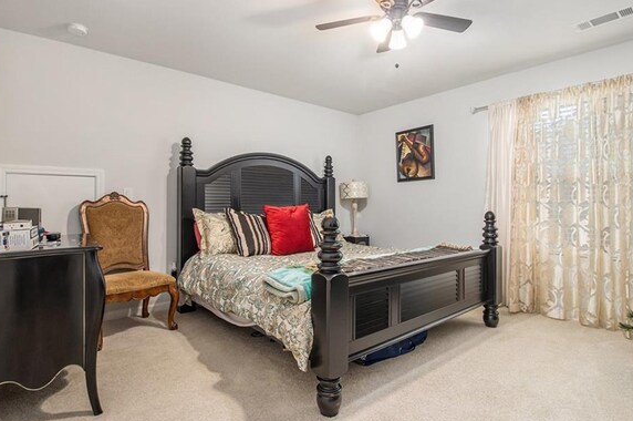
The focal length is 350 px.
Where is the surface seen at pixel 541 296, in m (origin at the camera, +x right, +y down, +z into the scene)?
(2.23, 0.85, 3.45)

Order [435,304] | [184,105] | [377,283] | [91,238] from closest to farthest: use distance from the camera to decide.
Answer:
[377,283]
[435,304]
[91,238]
[184,105]

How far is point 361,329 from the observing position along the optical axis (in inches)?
80.7

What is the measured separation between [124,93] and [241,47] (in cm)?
126

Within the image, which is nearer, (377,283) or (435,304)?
(377,283)

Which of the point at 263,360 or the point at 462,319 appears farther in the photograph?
the point at 462,319

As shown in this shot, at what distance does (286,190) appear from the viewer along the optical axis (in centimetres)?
441

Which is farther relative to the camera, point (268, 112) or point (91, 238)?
point (268, 112)

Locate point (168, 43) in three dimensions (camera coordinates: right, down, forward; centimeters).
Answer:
(-129, -145, 316)

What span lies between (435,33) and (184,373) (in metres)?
3.18

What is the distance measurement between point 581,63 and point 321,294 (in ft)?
11.1

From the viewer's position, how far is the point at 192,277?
333 centimetres

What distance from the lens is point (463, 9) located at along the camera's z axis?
102 inches

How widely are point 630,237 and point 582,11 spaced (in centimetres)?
185

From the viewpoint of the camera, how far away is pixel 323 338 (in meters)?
1.83

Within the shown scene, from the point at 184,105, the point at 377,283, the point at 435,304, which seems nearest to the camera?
the point at 377,283

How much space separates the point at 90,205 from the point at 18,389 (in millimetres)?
1562

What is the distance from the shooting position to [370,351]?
2.07m

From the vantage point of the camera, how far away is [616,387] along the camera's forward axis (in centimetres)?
206

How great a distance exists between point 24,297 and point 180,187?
79.2 inches

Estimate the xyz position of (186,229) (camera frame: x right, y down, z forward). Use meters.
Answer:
(-1.32, 0.20, 3.62)

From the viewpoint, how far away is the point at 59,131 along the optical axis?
315cm

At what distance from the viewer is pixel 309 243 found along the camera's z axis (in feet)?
12.1
